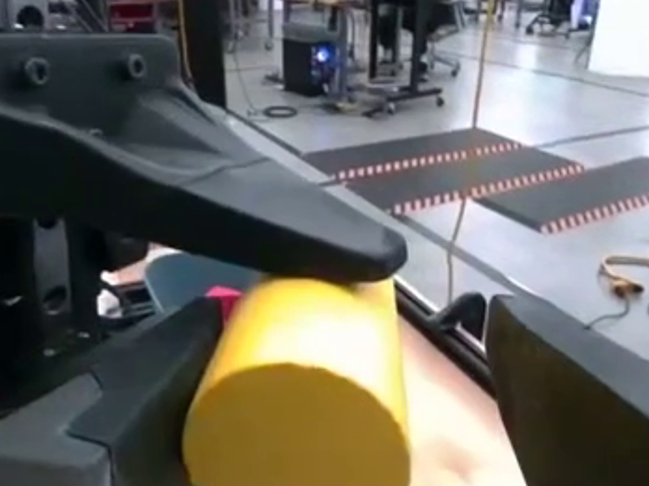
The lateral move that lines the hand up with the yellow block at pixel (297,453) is 1.0 centimetres to the left.
